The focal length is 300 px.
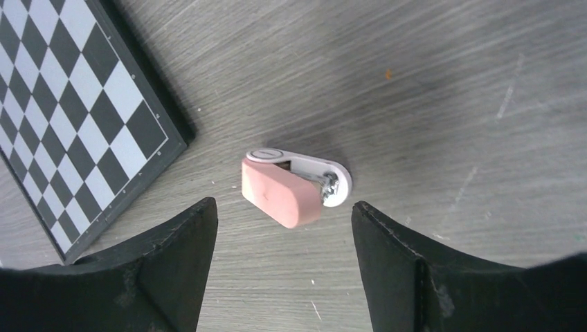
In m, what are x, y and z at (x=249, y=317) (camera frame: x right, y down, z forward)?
(-0.035, 0.130, 0.262)

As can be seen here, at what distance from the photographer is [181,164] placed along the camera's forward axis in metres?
0.250

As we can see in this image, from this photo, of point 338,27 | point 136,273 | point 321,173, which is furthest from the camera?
point 321,173

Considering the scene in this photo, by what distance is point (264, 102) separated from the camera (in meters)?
0.194

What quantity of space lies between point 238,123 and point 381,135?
98mm

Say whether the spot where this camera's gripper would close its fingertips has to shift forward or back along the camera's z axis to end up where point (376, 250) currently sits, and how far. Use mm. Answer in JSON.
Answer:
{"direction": "back", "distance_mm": 42}

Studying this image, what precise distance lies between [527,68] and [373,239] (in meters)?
0.100

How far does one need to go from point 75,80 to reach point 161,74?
91 mm

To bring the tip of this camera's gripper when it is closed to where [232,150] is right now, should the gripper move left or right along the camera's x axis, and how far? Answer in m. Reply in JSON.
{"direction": "left", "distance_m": 0.039}

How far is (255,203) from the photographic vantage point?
17.1 centimetres

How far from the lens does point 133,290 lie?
68mm

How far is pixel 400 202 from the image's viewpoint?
0.554 feet

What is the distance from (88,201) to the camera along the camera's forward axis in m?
0.308

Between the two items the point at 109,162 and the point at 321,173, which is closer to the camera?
the point at 321,173

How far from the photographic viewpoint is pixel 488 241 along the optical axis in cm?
15.2

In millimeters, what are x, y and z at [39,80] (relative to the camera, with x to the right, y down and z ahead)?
(-244, -87, 288)

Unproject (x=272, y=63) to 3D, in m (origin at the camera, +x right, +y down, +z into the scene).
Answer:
(-0.011, -0.065, 0.184)

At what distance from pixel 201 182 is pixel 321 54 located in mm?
141

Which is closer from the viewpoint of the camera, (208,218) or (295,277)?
(208,218)

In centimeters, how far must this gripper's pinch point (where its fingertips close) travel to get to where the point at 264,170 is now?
2.6

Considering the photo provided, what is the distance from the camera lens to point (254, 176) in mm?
168

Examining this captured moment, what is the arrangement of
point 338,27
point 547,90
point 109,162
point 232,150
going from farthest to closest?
point 109,162
point 232,150
point 338,27
point 547,90

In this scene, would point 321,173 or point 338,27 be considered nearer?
point 338,27

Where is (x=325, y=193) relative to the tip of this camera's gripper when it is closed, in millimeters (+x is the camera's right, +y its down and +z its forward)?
(24, -4, 25)

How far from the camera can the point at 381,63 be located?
6.05 inches

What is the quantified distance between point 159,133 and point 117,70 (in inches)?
2.36

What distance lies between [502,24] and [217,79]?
16.3 cm
